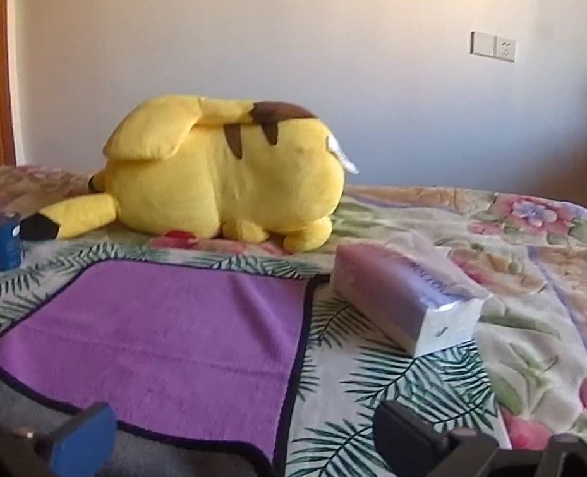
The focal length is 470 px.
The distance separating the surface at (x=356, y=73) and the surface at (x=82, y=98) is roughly 1073 mm.
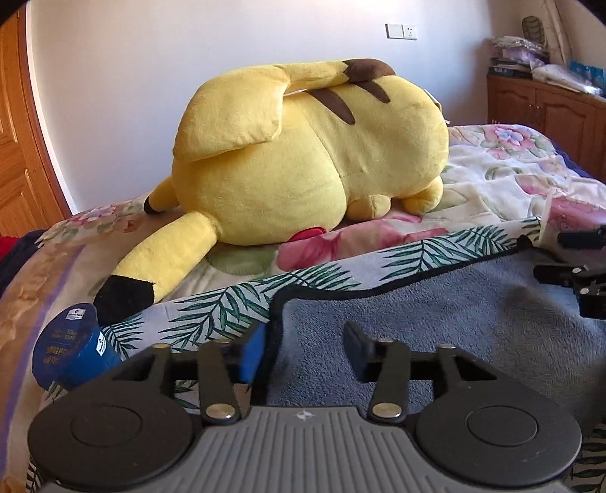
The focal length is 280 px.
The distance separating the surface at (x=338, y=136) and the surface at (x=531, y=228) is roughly 260 mm.
